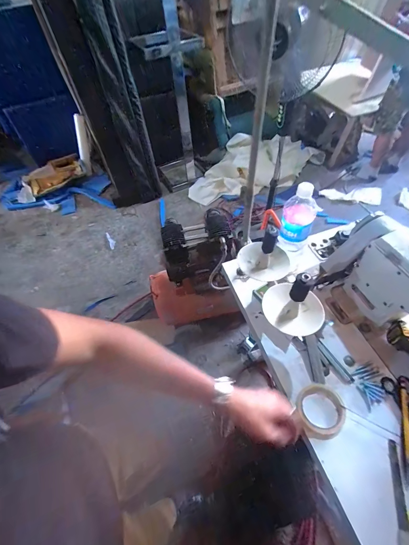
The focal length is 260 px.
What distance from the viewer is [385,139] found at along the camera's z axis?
6.418 feet

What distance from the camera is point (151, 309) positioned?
1576 millimetres

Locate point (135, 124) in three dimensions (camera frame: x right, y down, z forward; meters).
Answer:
(-0.484, -1.040, 1.810)

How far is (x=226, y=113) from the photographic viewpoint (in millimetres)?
2370

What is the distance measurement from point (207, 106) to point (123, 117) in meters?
0.947

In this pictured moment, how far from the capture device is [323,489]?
1.002m

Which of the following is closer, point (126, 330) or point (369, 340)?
point (126, 330)

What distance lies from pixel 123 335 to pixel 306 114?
275.0 cm

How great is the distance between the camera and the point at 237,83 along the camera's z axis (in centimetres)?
216.1

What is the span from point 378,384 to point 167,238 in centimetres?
82.0

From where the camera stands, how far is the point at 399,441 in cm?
50.4

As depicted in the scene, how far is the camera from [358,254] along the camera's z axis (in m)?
0.616

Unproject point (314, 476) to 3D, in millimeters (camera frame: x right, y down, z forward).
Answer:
(440, 815, 1033)

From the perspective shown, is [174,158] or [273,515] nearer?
[273,515]

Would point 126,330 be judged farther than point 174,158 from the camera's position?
No

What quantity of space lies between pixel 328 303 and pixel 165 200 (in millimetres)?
1961

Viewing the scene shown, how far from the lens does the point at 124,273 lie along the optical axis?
183.3 centimetres

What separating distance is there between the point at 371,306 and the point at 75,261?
1.894m

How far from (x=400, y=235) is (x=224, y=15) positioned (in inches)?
86.17

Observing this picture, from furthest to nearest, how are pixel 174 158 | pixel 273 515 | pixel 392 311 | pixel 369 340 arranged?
1. pixel 174 158
2. pixel 273 515
3. pixel 369 340
4. pixel 392 311

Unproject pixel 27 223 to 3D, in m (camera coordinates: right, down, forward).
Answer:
(-1.497, -0.413, 2.182)

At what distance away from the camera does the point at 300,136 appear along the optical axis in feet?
8.228

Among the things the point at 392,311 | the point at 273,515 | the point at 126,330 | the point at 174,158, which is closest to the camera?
the point at 126,330
